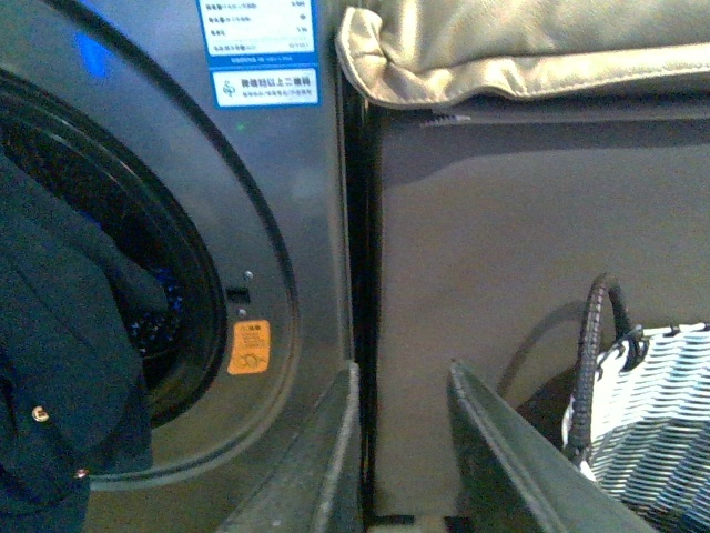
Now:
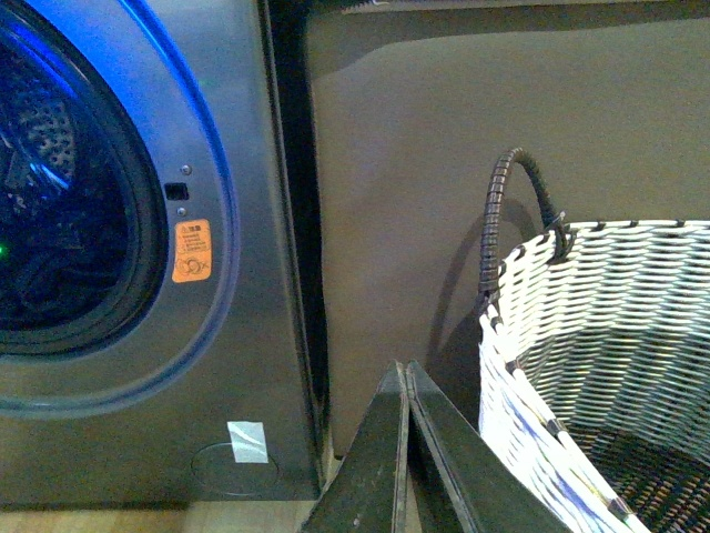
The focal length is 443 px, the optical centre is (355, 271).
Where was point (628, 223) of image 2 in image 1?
[702, 327]
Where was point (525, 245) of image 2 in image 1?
[603, 362]
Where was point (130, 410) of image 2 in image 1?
[177, 481]
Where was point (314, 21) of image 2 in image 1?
[388, 133]
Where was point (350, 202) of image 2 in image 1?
[413, 300]
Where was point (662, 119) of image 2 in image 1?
out of view
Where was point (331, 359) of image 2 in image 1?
[380, 435]
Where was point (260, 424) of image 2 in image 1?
hidden
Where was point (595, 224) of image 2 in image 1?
[668, 330]
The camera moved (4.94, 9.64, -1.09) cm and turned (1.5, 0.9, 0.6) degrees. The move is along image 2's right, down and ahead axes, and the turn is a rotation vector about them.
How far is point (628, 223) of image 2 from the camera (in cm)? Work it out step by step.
Same point in image 1: (702, 327)
Lens distortion: small
Without the rotation = (702, 327) rotated by (-1.5, -0.9, -0.6) degrees = (693, 334)
Shift in y = 334 − 223 = 111 px
Pixels from centre = 334 − 271 = 63 px
Depth = (focal length × move down − pixels from centre × move ahead) ÷ shift = (443 × 9.64 − 63 × (-1.09)) ÷ 111 = (4270.52 − (-68.67)) ÷ 111 = 4339.19 ÷ 111 = 39.1 cm
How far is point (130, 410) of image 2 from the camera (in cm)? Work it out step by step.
Same point in image 1: (177, 481)
Lens distortion: small
Without the rotation = (177, 481) rotated by (-1.5, -0.9, -0.6) degrees = (169, 499)
Shift in y = 499 − 410 = 89 px
Pixels from centre = 499 − 271 = 228 px
Depth = (focal length × move down − pixels from centre × move ahead) ÷ shift = (443 × 9.64 − 228 × (-1.09)) ÷ 89 = (4270.52 − (-248.52)) ÷ 89 = 4519.04 ÷ 89 = 50.8 cm
